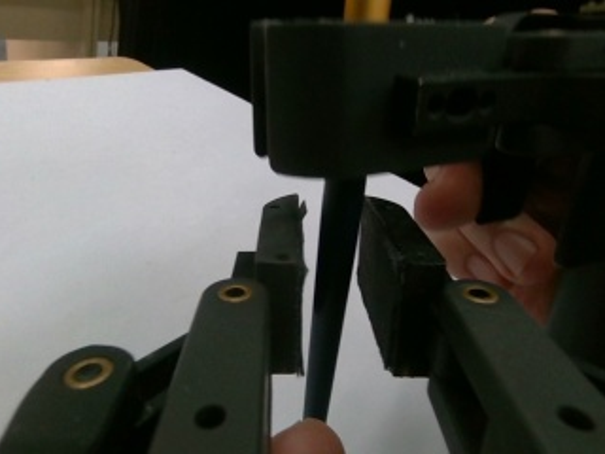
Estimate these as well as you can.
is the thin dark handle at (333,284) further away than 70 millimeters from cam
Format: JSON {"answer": true}
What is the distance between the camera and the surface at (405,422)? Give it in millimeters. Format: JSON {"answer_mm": 210}
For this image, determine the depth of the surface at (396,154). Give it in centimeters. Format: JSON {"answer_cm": 5.7}
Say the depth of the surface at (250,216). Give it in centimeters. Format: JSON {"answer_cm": 31.8}
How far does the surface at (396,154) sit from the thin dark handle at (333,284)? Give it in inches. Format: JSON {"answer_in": 2.0}
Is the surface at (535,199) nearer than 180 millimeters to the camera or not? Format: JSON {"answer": true}
